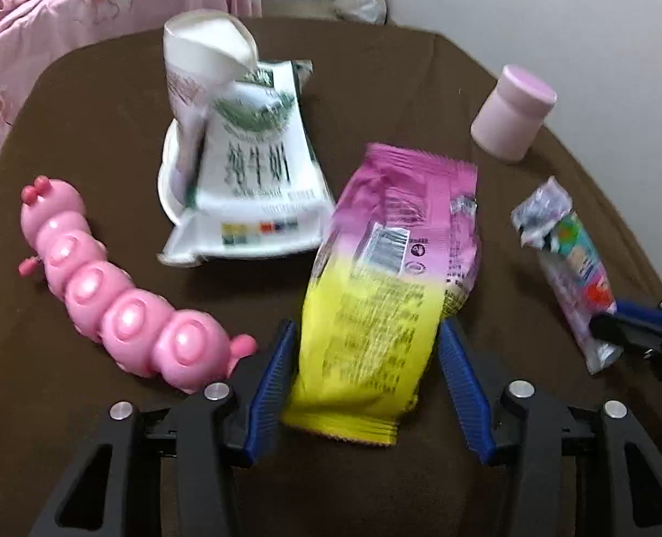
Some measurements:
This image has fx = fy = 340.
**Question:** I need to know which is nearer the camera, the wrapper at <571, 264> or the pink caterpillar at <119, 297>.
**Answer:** the pink caterpillar

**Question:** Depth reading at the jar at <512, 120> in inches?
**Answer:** about 8 in

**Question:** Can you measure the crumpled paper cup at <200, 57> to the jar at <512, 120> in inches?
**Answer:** about 9 in

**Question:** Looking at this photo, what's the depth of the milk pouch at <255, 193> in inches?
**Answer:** about 5 in

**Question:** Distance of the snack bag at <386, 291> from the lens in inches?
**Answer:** about 4 in

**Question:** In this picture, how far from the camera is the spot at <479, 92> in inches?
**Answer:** about 12 in

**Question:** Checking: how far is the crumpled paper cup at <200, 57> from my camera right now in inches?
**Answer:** about 4 in

